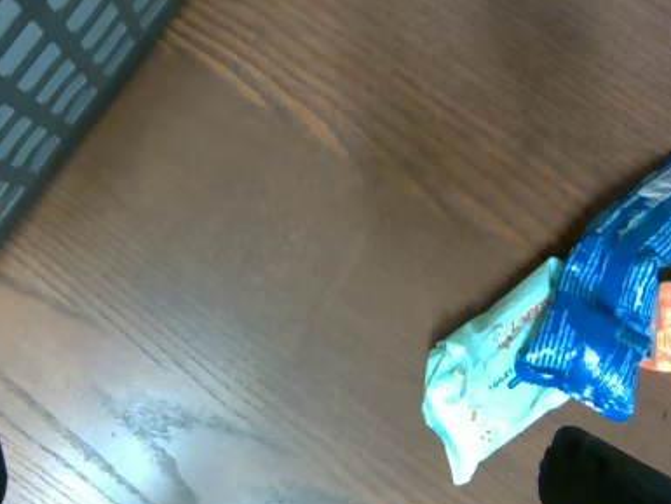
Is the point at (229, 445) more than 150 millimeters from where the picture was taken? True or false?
True.
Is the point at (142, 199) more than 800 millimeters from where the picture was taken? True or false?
False.
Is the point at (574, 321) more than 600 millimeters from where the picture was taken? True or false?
False.
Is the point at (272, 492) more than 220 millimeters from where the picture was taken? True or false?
True.
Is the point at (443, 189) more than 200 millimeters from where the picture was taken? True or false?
True.
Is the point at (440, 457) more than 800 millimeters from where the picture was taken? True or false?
False.
